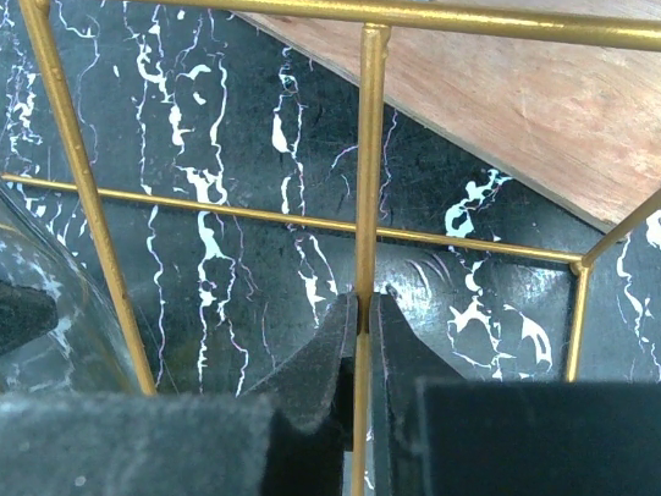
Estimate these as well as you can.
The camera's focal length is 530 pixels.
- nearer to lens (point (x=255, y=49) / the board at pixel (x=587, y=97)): The board at pixel (x=587, y=97)
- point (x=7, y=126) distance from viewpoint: 388 mm
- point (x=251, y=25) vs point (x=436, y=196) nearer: Point (x=436, y=196)
